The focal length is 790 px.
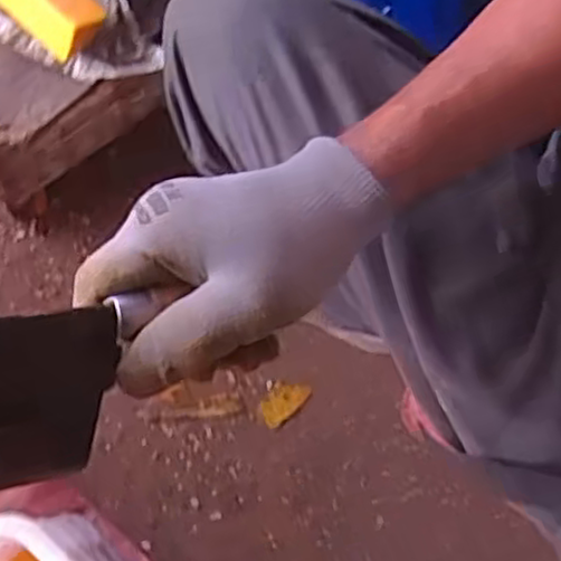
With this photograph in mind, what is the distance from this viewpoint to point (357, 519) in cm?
86.1

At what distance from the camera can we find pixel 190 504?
0.848m

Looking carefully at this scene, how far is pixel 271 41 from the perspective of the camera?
1.449 ft

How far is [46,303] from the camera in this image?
0.879m

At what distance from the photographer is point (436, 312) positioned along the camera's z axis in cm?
44.3

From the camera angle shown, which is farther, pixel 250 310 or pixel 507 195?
pixel 507 195

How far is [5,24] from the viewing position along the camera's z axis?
0.583 m

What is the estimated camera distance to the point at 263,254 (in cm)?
31.8

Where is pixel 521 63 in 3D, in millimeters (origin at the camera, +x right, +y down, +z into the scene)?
(116, -105, 379)

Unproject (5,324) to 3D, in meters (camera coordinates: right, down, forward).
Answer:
(-0.102, 0.016, 0.291)

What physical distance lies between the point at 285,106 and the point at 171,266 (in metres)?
0.163

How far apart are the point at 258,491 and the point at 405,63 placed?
54.0cm

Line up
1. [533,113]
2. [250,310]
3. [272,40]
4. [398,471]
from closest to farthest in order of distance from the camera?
[250,310] < [533,113] < [272,40] < [398,471]

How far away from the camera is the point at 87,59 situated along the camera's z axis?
586mm

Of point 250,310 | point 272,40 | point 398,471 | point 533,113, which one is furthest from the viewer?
point 398,471

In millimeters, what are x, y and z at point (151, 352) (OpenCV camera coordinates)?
(-51, 28, 313)

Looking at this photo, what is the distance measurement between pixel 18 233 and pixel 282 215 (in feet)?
2.146

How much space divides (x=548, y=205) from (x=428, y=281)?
0.087m

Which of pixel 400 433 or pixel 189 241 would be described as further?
pixel 400 433

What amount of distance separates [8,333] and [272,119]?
0.719 feet

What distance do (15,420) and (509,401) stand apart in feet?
0.839

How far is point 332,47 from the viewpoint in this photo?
1.462ft

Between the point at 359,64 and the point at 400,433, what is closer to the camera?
the point at 359,64
